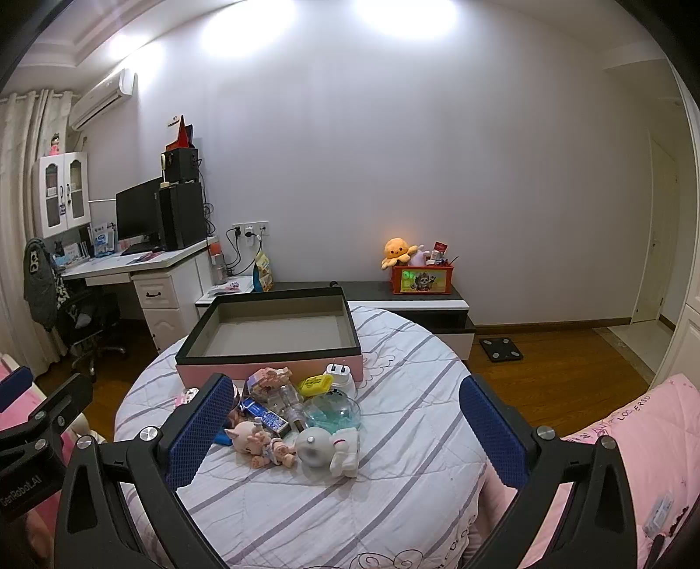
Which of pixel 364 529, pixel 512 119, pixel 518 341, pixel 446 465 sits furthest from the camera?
pixel 518 341

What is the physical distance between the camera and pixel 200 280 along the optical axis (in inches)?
54.85

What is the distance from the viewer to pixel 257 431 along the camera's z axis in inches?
10.03

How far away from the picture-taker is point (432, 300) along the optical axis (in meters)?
1.341

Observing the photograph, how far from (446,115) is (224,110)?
1336 millimetres

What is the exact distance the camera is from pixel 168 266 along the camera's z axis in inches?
43.50

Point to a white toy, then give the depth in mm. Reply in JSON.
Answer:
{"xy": [330, 449], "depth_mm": 234}

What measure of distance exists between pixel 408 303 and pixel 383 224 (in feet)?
1.612

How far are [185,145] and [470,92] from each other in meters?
1.704

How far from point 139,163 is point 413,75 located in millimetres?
1950

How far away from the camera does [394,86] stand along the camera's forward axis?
116.5cm

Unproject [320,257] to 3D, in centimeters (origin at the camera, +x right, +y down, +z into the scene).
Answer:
(-14.5, -25.5, 159.7)

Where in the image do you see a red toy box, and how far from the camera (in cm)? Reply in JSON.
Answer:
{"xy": [422, 280], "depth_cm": 139.4}

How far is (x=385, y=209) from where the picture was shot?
146.6 centimetres

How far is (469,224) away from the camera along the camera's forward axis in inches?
57.49

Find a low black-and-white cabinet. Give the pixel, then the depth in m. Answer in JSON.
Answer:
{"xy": [420, 302], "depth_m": 1.335}

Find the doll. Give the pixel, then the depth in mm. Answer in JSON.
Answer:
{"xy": [263, 444], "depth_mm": 251}

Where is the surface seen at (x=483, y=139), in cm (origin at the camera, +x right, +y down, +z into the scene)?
(82.8, -95.7, 124.6)

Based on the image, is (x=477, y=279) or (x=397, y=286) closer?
(x=397, y=286)

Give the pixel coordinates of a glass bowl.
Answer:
[333,412]

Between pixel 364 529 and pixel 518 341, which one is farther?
pixel 518 341

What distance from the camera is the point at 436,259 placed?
147.2 cm
